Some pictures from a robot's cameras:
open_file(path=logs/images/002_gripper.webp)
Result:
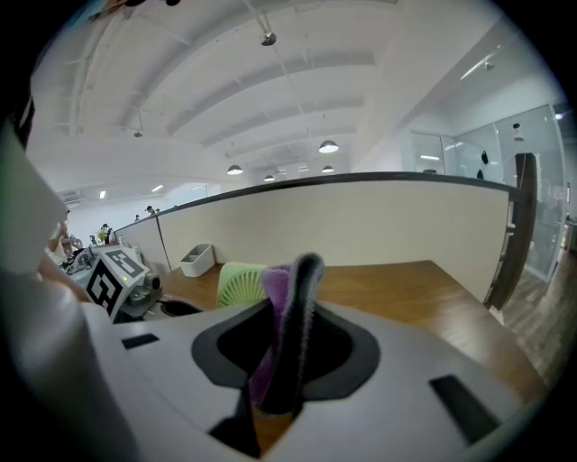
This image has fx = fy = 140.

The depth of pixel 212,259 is 520 millimeters.
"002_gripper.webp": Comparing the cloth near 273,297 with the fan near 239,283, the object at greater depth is the fan.
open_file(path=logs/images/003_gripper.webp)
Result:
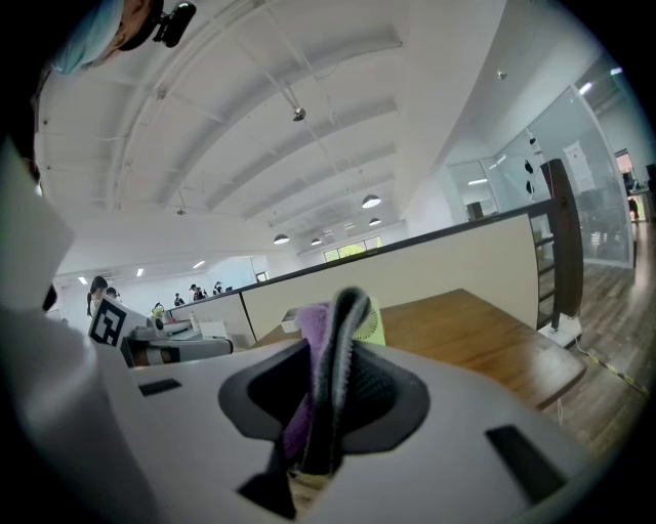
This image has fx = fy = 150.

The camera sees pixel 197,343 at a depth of 140 millimeters.
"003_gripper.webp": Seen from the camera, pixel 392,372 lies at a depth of 62 millimeters.
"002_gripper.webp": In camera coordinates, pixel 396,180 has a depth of 317 millimeters.
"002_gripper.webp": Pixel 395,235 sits 349 millimeters from the camera.
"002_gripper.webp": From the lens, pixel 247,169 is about 5930 millimeters away.
